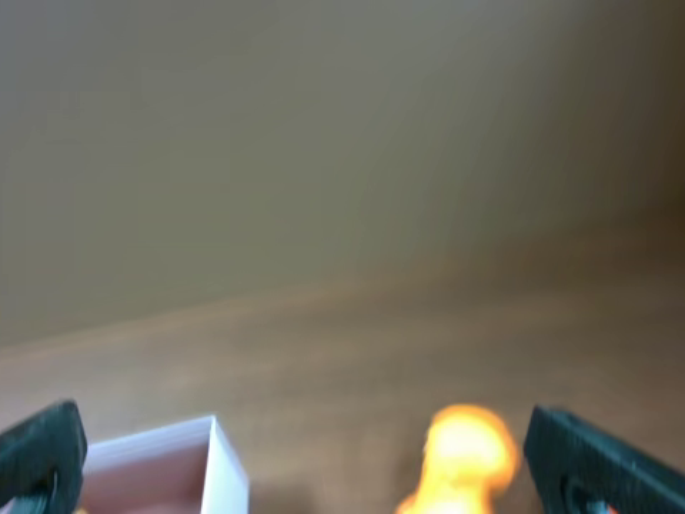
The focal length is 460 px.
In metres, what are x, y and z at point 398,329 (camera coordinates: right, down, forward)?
(0.070, 0.091, 0.594)

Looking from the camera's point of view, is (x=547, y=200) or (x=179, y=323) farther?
(x=179, y=323)

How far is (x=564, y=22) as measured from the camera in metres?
0.556

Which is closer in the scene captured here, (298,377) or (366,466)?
(366,466)

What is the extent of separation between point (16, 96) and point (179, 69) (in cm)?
20.9

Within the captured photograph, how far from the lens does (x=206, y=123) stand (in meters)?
0.585

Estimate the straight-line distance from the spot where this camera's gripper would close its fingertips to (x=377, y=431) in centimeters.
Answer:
39.6

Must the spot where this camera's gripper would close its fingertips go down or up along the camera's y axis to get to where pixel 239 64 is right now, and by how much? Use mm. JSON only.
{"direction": "up", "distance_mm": 266}

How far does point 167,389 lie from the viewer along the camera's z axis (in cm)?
59.0

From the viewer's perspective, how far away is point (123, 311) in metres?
0.724

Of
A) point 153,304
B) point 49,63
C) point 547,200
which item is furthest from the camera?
point 153,304

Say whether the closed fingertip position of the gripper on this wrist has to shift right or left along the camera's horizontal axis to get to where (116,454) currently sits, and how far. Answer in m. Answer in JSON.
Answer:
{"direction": "left", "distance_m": 0.189}

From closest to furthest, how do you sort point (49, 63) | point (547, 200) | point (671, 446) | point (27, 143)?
1. point (671, 446)
2. point (49, 63)
3. point (27, 143)
4. point (547, 200)

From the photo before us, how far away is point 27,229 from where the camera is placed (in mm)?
641

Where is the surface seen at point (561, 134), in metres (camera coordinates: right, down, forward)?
(0.289, -0.162, 0.626)

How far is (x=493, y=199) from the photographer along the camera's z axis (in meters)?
0.668

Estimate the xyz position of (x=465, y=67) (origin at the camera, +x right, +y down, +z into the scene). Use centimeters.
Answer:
(15.1, -23.2, 57.5)

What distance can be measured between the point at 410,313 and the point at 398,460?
223mm

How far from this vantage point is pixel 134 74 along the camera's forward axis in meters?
0.547

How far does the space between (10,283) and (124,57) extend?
15.97 inches

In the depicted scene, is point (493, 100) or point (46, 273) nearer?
point (493, 100)

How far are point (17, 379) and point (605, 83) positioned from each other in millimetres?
933

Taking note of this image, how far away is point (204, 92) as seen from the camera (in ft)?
1.851

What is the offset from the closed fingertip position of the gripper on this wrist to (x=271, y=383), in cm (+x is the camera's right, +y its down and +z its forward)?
(-8.0, 11.8, 46.2)

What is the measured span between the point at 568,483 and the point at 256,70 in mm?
561

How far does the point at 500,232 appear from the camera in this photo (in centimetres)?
69.4

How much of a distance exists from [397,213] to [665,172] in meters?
0.375
